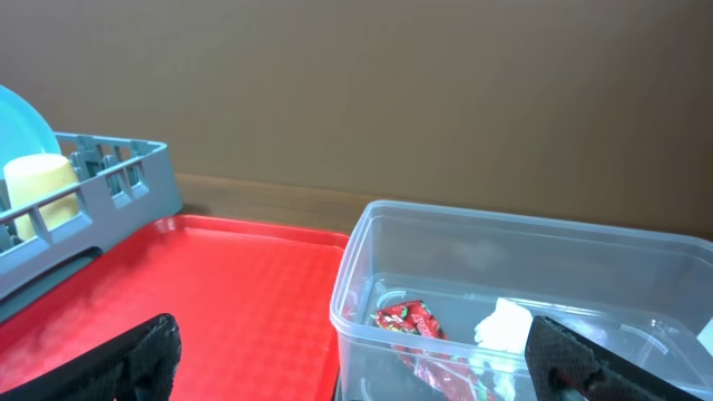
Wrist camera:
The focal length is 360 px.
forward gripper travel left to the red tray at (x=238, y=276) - 26.4 cm
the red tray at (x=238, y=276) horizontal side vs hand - left
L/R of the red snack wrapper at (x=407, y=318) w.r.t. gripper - right
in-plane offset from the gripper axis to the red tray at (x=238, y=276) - 13.2 cm left / 17.9 cm down
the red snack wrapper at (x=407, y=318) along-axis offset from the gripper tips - 19.3 cm
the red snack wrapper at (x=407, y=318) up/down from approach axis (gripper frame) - 17.3 cm down
